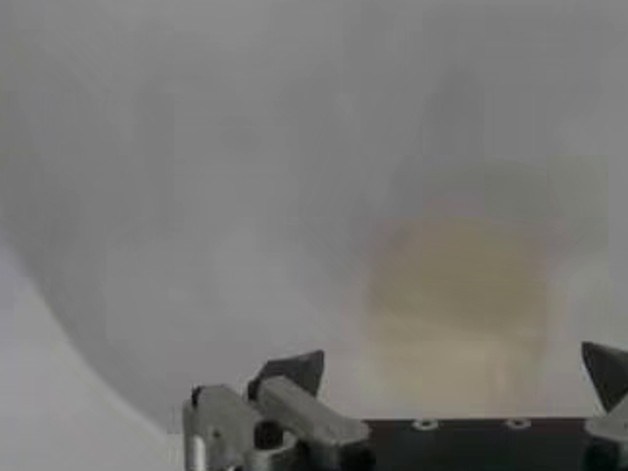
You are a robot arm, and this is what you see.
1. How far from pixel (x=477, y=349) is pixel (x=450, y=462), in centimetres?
Looks like 13.5 centimetres.
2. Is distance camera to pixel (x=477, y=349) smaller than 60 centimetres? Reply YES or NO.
YES
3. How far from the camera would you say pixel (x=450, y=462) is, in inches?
The depth is 5.8 inches.
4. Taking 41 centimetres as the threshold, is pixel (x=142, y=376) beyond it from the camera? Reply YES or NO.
NO
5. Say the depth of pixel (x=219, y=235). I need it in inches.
Roughly 10.1 inches from the viewpoint.
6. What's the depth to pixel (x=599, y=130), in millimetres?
263 millimetres.
